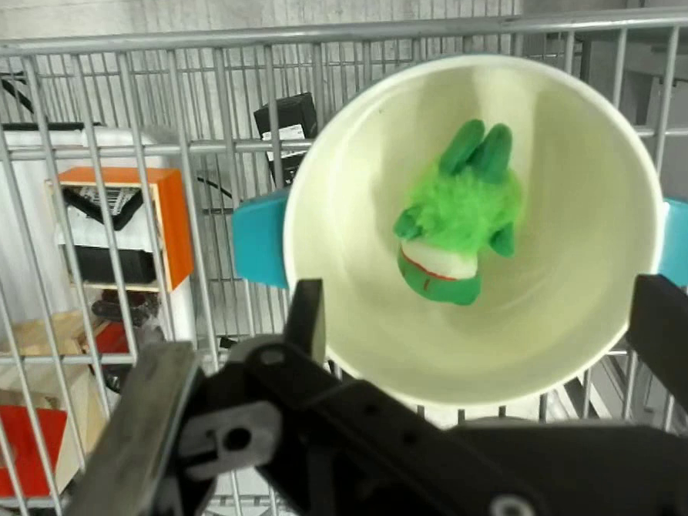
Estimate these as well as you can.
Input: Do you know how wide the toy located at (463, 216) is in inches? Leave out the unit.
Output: 1.8
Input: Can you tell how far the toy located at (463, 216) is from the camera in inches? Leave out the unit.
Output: 8.4
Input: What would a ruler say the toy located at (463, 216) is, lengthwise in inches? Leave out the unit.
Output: 2.5
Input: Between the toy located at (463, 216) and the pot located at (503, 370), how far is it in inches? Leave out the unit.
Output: 2.4
